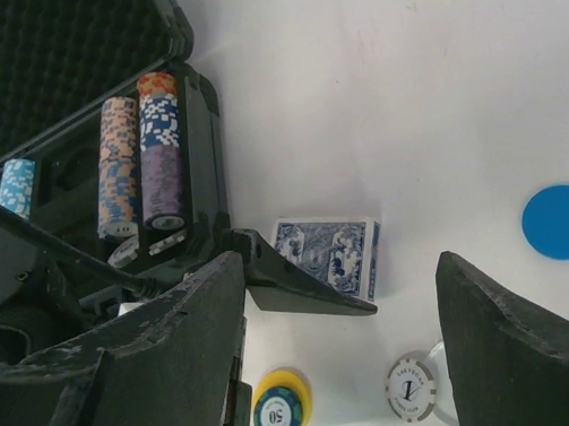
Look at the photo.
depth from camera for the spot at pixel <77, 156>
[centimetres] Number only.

55.9

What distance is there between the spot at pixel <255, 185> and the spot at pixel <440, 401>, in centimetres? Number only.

24.6

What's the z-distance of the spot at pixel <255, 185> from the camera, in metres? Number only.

0.458

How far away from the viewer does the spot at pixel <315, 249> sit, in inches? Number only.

14.9

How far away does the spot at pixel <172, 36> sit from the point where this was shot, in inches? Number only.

19.4

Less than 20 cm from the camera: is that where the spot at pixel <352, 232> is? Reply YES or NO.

NO.

